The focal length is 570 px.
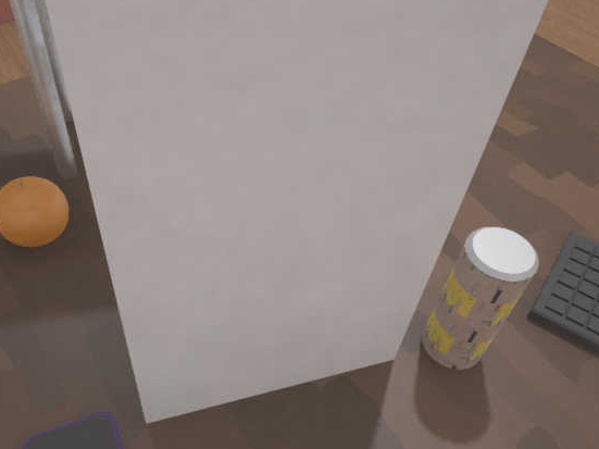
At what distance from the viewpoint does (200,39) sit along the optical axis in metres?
0.231

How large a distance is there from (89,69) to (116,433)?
1.029ft

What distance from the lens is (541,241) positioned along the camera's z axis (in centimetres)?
63.6

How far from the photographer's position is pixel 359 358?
490mm

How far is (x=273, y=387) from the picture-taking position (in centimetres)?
47.7

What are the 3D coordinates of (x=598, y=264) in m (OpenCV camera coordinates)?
(0.297, 0.041, 0.597)

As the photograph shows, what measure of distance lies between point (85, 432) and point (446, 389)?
0.301 metres

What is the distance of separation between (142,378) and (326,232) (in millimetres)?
173

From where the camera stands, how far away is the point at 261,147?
11.14 inches

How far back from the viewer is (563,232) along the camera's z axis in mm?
649

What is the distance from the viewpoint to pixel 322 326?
43.1cm

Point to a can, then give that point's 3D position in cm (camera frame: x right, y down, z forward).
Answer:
(478, 296), at (13.3, 5.4, 43.9)

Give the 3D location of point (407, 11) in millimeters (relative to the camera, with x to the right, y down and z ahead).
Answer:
(46, -92, 257)

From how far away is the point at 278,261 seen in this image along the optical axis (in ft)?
1.162
